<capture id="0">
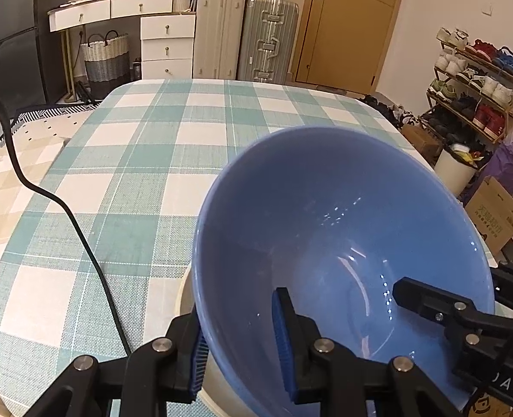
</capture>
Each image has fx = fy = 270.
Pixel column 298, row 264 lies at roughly 0.2 metres from the camera.
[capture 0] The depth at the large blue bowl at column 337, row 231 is 0.2 metres.
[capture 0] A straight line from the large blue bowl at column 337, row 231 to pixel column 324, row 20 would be 3.1 metres long.
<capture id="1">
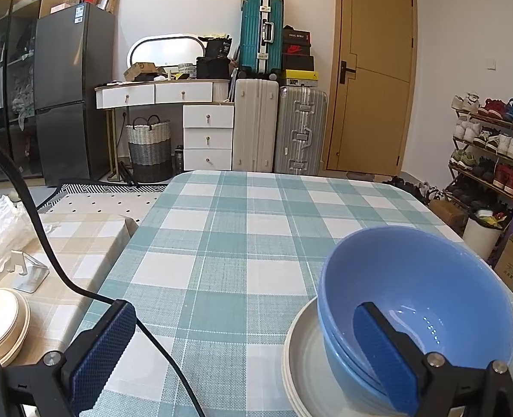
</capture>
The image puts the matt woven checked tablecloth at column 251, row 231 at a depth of 0.6 metres.
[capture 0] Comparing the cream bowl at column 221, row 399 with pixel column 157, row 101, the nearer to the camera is the cream bowl at column 221, row 399.
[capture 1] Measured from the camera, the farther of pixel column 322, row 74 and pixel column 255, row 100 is pixel column 322, row 74.
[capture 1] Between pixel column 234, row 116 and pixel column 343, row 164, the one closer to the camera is pixel column 234, row 116.
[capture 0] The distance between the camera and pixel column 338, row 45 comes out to 2.5 metres.
